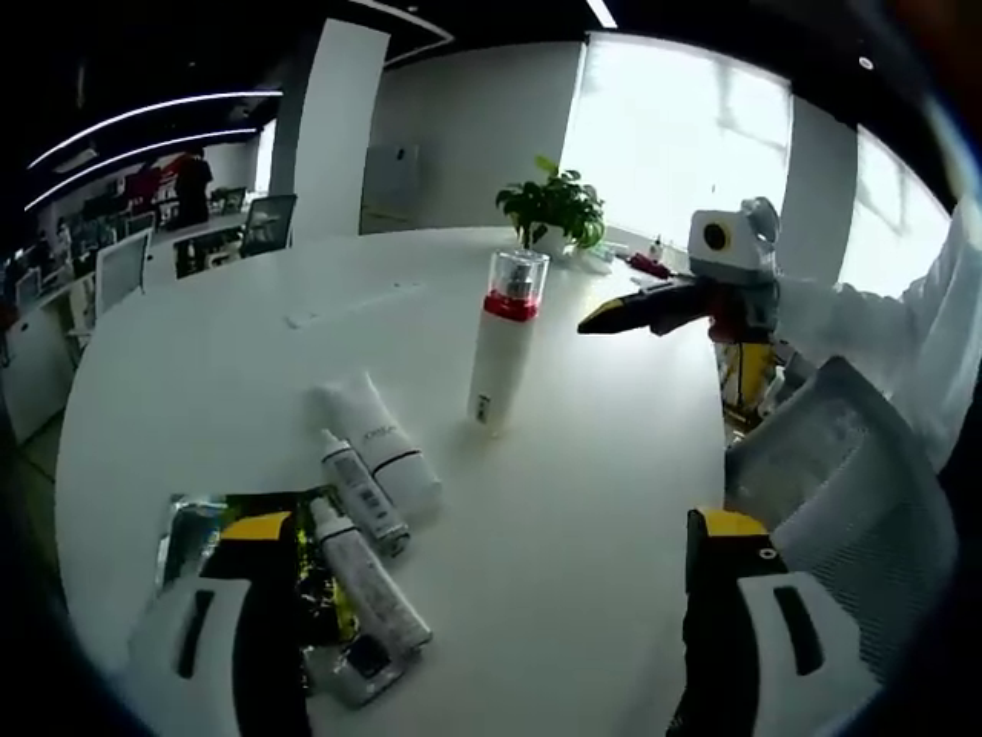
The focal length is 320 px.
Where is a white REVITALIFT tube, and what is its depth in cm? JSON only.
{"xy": [362, 418], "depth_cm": 25.5}
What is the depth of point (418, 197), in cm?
295.1
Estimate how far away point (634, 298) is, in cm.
26.7
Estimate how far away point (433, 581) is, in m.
0.171
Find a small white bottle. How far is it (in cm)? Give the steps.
Location: (516, 283)
Opposite edges: (479, 334), (529, 344)
Span in the image = √((529 − 479)² + (344 − 334)²) = 51 px
Physical span ≈ 4.0 cm
Depth = focal length × physical span ÷ span in the image = 320 × 4.0 ÷ 51 = 25.1 cm
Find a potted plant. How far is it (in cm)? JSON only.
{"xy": [554, 214], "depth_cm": 97.0}
